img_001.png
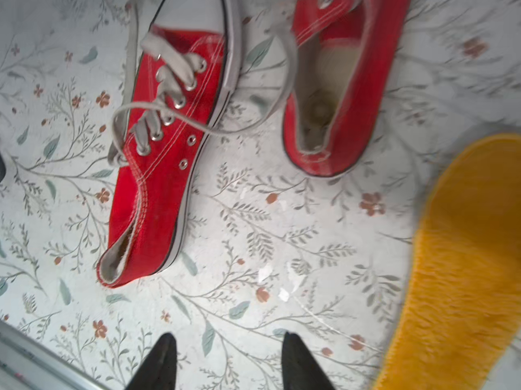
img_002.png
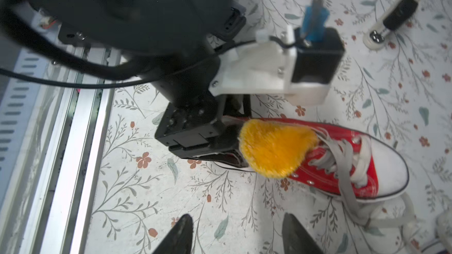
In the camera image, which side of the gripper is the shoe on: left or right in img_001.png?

right

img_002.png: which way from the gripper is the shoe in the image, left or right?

right

